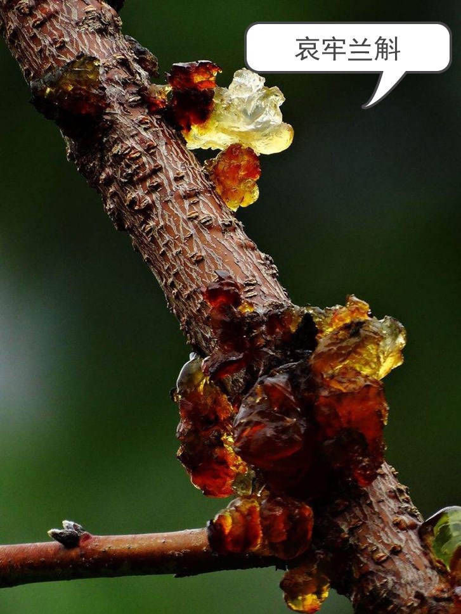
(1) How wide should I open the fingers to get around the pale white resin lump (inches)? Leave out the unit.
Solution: 1.0
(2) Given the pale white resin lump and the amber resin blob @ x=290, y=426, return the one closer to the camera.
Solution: amber resin blob
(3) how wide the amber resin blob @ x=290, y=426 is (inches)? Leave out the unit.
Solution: 1.6
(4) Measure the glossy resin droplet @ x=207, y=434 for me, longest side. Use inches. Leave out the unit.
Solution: 1.2
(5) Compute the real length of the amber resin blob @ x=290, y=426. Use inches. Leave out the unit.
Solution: 2.3
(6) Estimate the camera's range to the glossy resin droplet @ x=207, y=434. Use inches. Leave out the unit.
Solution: 10.1
